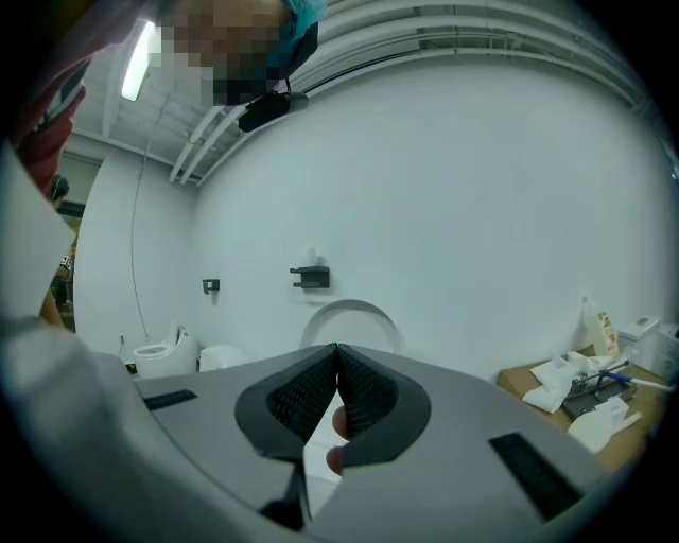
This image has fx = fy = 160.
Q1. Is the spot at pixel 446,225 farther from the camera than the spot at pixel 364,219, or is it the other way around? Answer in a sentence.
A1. In terms of distance to the camera, between the spot at pixel 446,225 and the spot at pixel 364,219 the larger belongs to the spot at pixel 364,219.

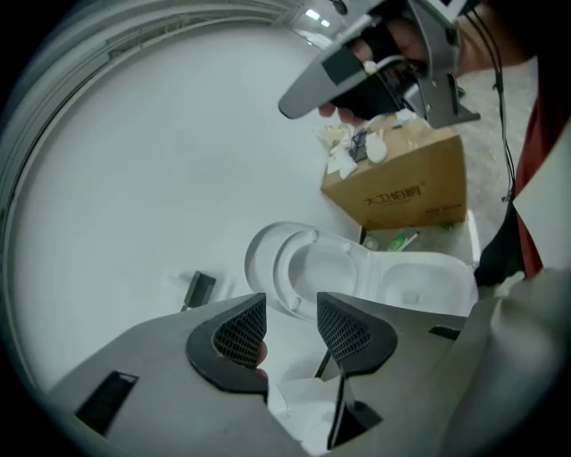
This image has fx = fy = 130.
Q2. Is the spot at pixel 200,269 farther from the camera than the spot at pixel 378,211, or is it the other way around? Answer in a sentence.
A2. In terms of distance to the camera, between the spot at pixel 200,269 and the spot at pixel 378,211 the larger belongs to the spot at pixel 378,211.

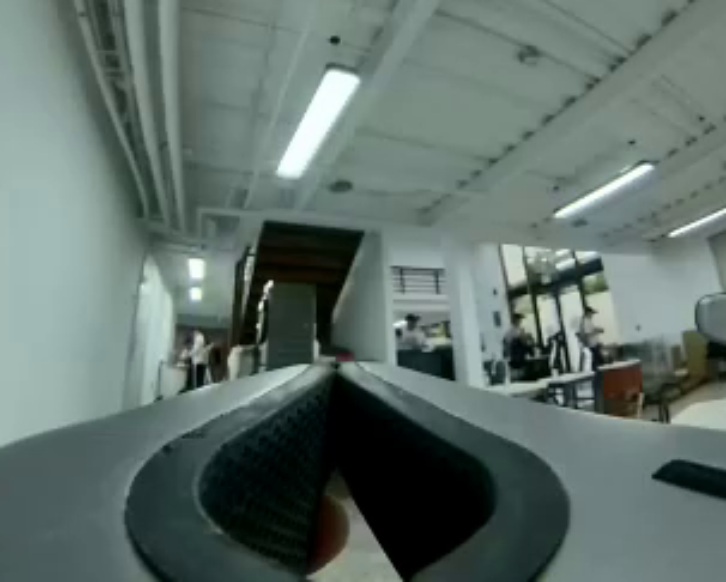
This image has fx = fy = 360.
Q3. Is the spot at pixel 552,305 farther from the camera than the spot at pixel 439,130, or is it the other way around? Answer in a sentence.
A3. In terms of distance to the camera, between the spot at pixel 552,305 and the spot at pixel 439,130 the larger belongs to the spot at pixel 552,305.

